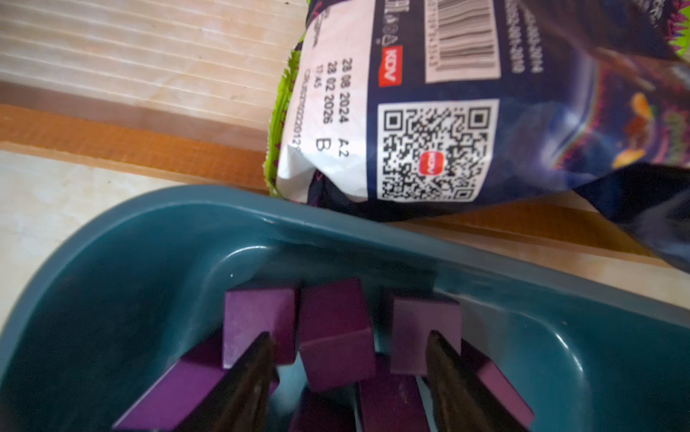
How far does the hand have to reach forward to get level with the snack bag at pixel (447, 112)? roughly 10 mm
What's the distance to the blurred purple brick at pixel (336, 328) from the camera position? roughly 90 mm
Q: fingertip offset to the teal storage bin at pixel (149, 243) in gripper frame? 66 mm left / 42 mm up / 4 mm forward
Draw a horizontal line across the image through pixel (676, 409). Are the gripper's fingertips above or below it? above
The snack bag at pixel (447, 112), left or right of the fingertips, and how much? 28 mm right
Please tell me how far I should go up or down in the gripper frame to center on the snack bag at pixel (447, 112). 80 mm up
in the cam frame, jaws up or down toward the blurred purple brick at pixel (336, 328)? up
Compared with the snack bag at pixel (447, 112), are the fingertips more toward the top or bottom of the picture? bottom
